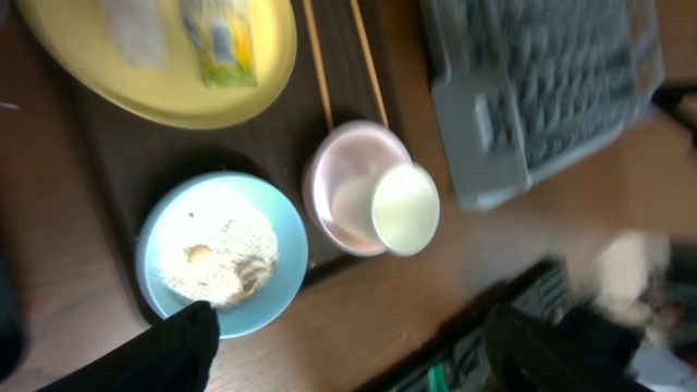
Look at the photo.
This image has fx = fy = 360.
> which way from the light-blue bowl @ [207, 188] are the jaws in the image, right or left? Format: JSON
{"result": "right"}
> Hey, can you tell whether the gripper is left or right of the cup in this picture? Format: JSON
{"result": "left"}
